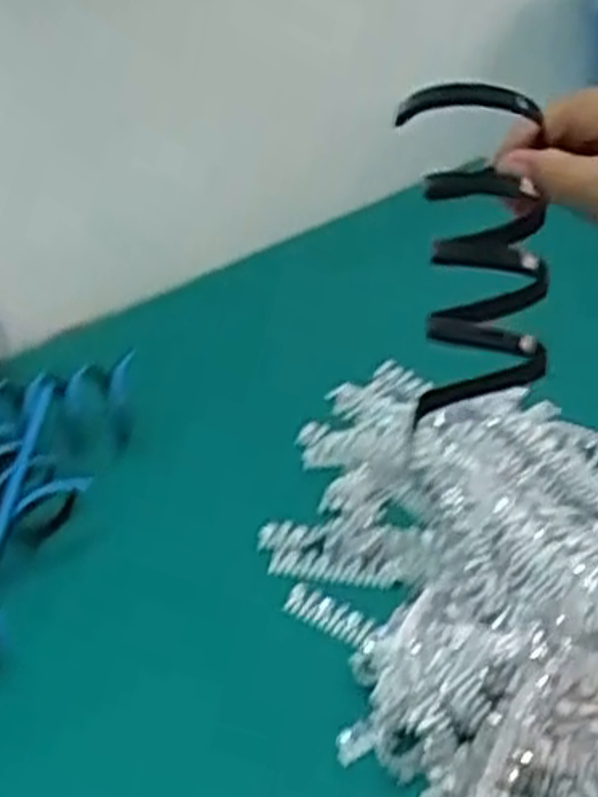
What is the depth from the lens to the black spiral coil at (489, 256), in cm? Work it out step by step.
Opposite edges: (467, 82), (484, 395)
Physical size parallel to the image plane ≈ 13.1 cm
Size in pixels = √((484 − 467)² + (395 − 82)²) = 313 px
Focal length ≈ 1060 px
Distance from the camera = focal length × physical size / size in pixels = 1060 × 13.1 / 313 = 44.4 cm
